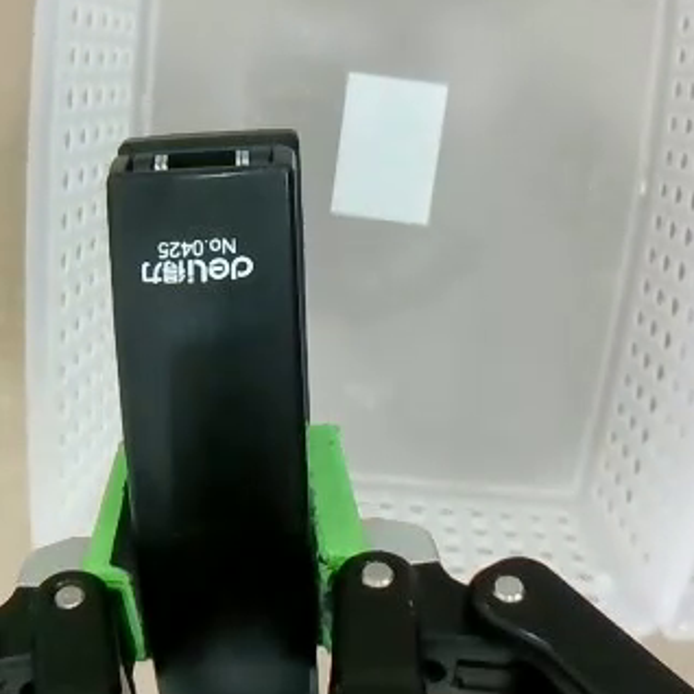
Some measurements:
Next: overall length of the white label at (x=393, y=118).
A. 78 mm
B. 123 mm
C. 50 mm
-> C.
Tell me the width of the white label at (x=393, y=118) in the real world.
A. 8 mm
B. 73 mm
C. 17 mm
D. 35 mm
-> D.
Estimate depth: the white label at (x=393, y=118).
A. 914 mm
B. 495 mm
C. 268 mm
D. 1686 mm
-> C.
